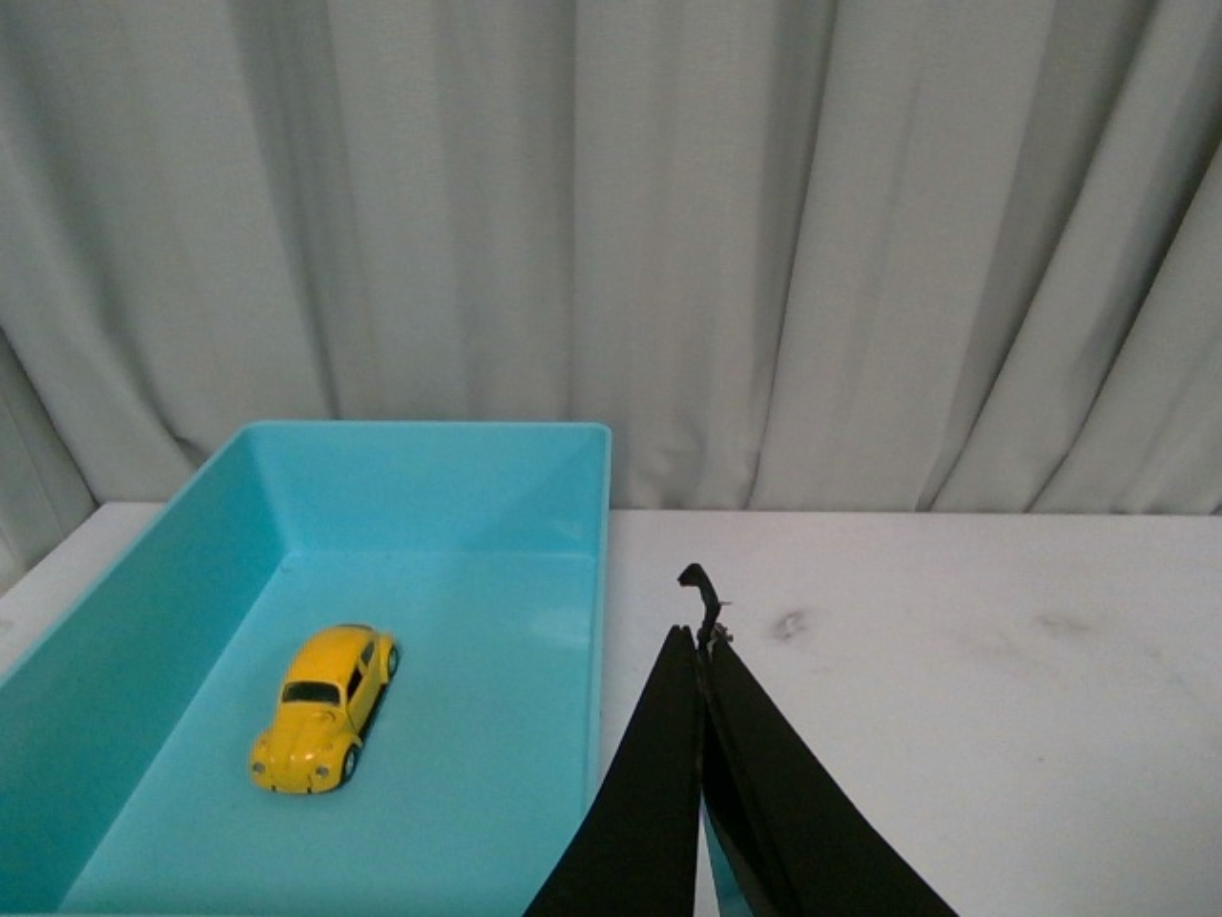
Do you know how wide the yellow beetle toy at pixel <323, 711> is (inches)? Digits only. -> 1.8
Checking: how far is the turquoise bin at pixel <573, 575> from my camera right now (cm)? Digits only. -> 51.9
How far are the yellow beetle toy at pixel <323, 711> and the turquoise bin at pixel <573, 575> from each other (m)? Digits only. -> 0.195
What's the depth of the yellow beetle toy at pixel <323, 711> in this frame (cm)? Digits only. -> 36.6
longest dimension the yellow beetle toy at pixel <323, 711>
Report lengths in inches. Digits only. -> 3.5
